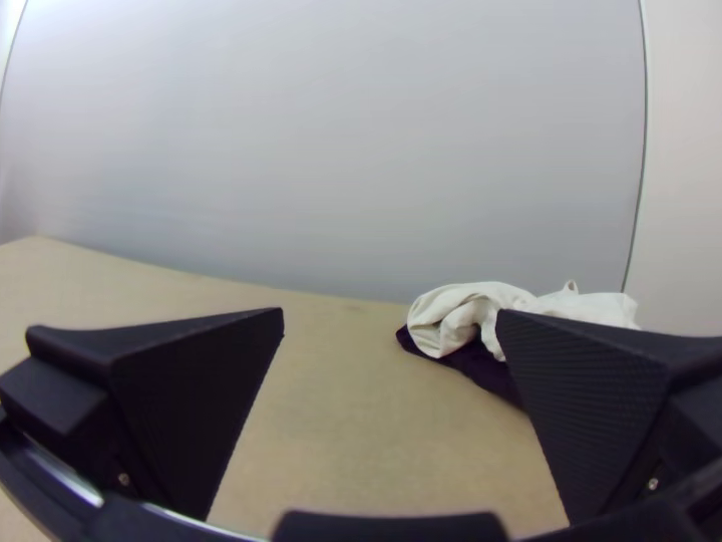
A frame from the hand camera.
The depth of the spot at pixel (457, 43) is 50.1 cm.
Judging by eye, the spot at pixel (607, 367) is 5.2 cm from the camera.
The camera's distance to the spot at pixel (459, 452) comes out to 25.5 cm.
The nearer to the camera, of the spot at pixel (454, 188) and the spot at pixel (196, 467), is the spot at pixel (196, 467).
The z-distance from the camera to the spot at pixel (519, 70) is 51.0 cm.
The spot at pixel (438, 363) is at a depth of 39.7 cm.
